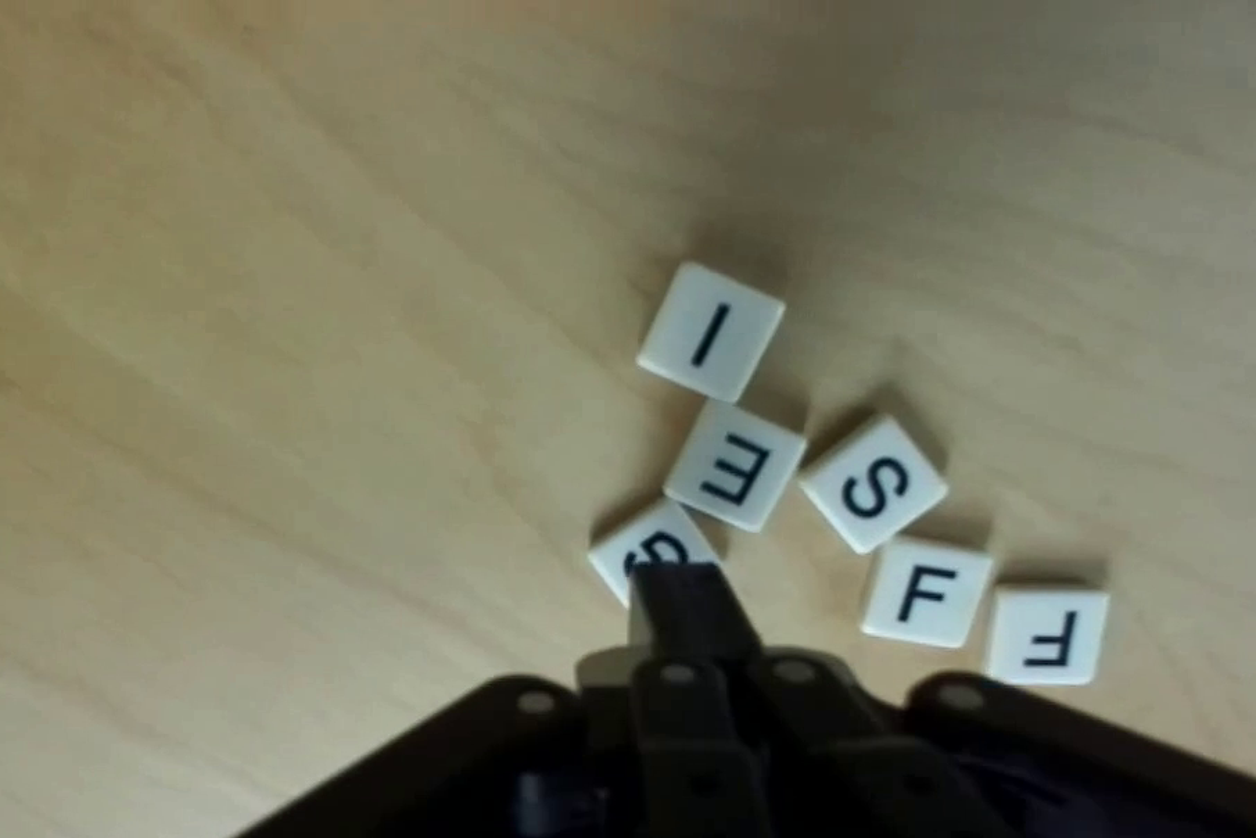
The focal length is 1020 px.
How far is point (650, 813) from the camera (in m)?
0.093
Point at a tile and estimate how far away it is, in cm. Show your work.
Position in the image: (738, 468)
Edge pixels: (686, 442), (783, 490)
Size in pixels = sqrt((783 - 686)^2 + (490 - 442)^2) = 108 px
Physical size ≈ 1.9 cm
Distance from the camera = focal length * physical size / size in pixels = 1020 * 1.9 / 108 = 17.9 cm
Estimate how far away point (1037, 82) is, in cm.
15.4
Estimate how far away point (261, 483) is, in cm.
18.2
